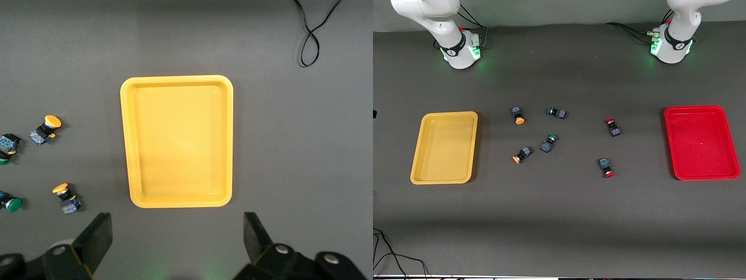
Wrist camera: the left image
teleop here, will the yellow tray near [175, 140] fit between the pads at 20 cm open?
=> No
